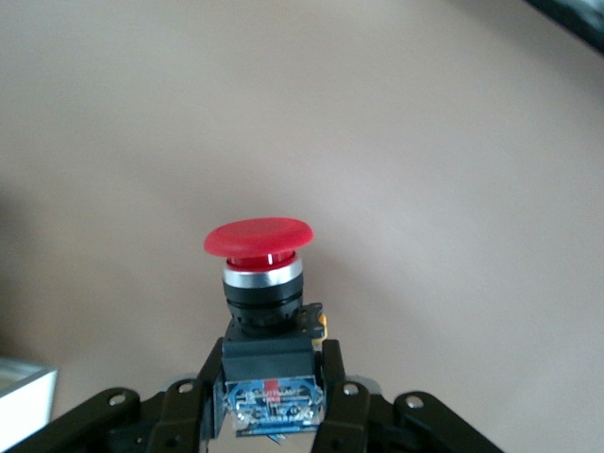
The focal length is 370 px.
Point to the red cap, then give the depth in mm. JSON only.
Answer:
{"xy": [260, 237], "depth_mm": 133}

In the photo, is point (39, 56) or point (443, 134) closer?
point (443, 134)

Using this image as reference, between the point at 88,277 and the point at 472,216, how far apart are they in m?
0.41

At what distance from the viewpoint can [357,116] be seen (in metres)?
0.37

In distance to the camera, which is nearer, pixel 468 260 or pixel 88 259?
pixel 468 260

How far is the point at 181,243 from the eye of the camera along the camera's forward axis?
388 mm

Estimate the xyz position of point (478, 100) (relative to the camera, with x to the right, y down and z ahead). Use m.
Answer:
(0.170, -0.125, 0.354)

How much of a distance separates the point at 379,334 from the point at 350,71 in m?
0.27

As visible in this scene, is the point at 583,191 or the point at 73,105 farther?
the point at 73,105

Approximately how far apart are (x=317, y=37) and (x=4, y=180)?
0.38 m

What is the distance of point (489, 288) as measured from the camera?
1.172 feet

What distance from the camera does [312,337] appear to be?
131 millimetres

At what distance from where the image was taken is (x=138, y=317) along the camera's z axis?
396mm

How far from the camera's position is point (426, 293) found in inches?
14.34

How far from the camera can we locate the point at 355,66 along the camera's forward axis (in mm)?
364

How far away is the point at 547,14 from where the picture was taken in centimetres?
34.2

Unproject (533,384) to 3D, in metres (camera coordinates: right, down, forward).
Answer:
(0.225, 0.154, 0.354)

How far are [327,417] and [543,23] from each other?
412 mm
